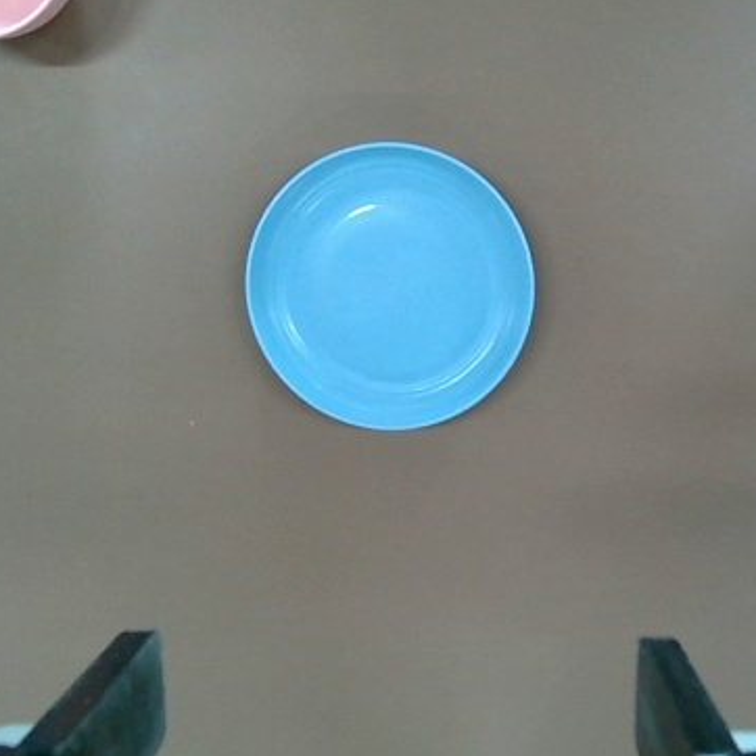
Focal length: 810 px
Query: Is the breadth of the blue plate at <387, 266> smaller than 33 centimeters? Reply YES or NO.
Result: YES
